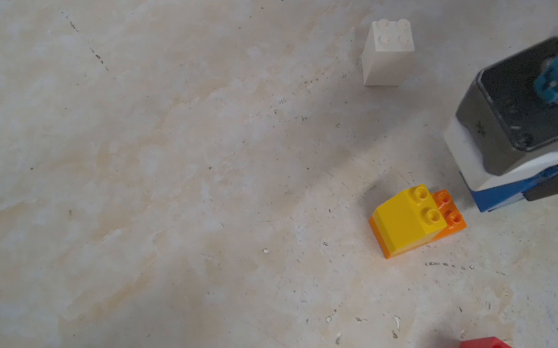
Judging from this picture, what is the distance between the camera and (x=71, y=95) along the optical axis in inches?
12.05

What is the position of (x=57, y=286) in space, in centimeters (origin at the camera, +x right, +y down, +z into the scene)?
(-15.8, 7.6, 23.6)

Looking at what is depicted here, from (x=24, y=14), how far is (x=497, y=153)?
1.362 feet

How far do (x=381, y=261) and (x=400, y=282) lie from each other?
0.02 meters

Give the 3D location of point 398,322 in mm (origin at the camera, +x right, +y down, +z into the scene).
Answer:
(81, 96, 244)

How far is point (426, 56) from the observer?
0.35 meters

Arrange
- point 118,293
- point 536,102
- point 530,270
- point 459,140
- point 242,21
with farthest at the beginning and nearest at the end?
point 242,21
point 530,270
point 118,293
point 459,140
point 536,102

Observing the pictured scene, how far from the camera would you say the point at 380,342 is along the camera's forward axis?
0.24m

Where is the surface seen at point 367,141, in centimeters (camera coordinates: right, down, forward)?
(7.2, -2.3, 30.4)

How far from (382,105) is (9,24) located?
1.190 ft

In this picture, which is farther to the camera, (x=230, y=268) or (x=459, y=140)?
(x=230, y=268)

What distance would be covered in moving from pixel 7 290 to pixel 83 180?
0.09m

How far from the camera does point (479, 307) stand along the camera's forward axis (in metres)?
0.25

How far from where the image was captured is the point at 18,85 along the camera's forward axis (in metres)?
0.31

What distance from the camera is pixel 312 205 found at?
277 millimetres

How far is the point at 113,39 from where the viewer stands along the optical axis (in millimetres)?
335

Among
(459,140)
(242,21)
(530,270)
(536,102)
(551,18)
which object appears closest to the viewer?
(536,102)

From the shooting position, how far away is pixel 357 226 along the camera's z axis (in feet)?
0.89

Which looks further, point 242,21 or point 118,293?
point 242,21

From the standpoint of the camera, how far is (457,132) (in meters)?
0.15

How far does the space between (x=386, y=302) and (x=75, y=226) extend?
0.23 meters

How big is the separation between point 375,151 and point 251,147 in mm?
102

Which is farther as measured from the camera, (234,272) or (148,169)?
(148,169)
